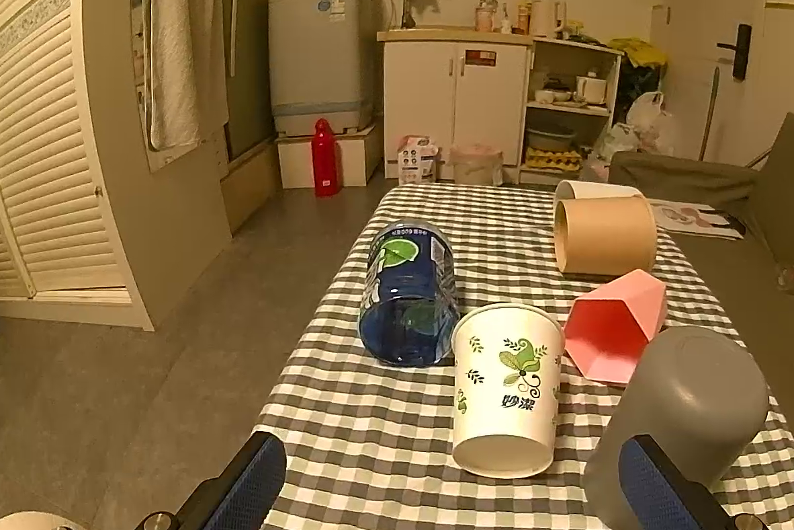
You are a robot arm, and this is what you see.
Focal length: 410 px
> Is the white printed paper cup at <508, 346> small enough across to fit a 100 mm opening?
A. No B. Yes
B. Yes
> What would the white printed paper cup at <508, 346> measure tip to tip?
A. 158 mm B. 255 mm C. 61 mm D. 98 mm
D. 98 mm
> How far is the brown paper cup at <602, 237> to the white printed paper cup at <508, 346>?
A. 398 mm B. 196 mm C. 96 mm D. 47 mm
B. 196 mm
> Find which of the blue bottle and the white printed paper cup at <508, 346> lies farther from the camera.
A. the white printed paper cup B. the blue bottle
B. the blue bottle
